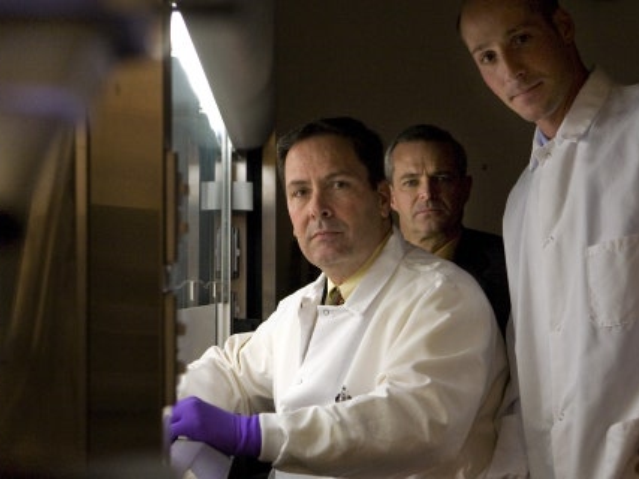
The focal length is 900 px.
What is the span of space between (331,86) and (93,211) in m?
2.29

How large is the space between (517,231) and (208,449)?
589 mm

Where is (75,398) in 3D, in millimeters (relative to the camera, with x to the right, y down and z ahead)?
(-97, 63, 359)

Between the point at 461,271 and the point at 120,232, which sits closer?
the point at 120,232

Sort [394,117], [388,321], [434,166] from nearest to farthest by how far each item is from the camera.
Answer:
1. [388,321]
2. [434,166]
3. [394,117]

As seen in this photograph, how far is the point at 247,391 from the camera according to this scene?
4.79 ft

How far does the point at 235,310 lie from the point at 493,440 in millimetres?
1080

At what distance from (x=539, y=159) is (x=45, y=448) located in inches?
43.5

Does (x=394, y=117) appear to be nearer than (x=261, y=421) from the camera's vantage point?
No

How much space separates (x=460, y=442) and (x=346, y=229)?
1.28ft

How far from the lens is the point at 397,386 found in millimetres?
1095

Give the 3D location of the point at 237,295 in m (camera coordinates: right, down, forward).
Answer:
(-0.21, 0.14, 2.29)

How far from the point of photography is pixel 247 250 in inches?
94.1

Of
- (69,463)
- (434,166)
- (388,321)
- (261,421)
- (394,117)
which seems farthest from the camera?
(394,117)

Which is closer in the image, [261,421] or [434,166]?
[261,421]

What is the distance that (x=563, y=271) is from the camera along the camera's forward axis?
1239 millimetres

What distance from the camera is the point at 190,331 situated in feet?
4.41

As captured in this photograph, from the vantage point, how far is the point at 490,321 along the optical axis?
122 centimetres

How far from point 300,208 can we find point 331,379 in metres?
0.28

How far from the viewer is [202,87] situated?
1.37 m

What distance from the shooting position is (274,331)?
1482 mm

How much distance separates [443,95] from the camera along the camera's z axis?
2634 mm

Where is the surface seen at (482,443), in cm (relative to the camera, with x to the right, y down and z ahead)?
(23, 29, 126)
